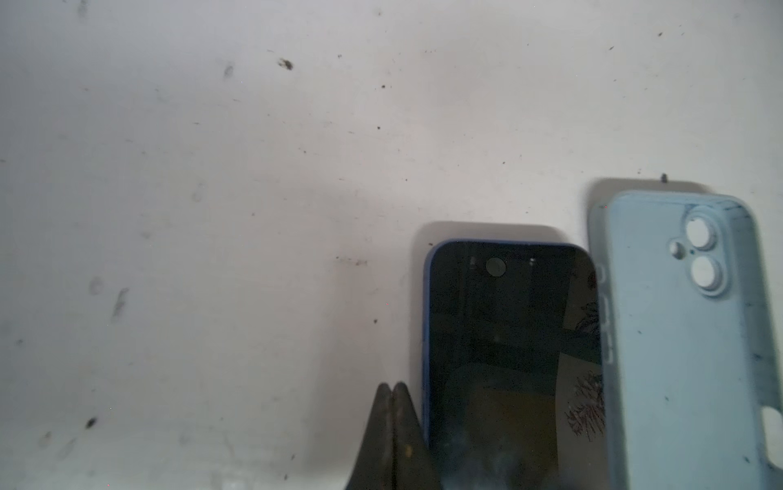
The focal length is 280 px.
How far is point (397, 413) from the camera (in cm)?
7.8
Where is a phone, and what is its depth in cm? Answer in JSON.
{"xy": [512, 414], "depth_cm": 10.5}
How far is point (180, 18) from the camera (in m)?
0.118
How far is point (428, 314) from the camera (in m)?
0.105
